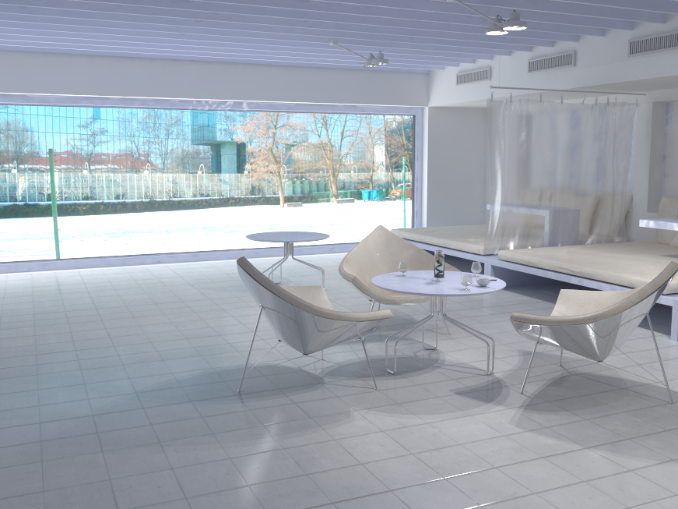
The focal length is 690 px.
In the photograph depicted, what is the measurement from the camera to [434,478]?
9.31 ft

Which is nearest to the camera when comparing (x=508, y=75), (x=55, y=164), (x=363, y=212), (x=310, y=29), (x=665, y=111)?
(x=310, y=29)

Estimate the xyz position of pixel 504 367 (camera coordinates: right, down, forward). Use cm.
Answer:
(103, 70, 433)

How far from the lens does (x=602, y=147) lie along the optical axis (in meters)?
7.32

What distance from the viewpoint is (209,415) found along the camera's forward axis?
11.5 feet

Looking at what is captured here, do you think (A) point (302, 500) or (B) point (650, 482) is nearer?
(A) point (302, 500)

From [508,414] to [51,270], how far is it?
6.09 m

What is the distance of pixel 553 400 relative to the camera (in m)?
3.75

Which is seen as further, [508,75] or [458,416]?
[508,75]

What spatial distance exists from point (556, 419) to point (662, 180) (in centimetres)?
507

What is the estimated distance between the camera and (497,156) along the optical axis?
268 inches

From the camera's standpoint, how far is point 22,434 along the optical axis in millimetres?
3253

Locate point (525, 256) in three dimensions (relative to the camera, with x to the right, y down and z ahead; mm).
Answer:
(1711, 20, 6392)

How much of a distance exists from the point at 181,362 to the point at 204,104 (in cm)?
482

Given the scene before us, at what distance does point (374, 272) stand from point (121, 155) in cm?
566

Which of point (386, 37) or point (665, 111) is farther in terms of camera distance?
point (665, 111)

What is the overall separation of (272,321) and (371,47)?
460 centimetres

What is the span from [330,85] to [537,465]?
682 cm

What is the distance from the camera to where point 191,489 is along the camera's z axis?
2.73 meters

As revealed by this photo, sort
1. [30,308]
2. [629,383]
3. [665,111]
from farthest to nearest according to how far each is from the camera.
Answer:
[665,111], [30,308], [629,383]

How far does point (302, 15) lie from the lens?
5755mm

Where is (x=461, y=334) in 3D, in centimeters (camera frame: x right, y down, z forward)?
(90, 59, 514)

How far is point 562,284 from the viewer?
712 centimetres
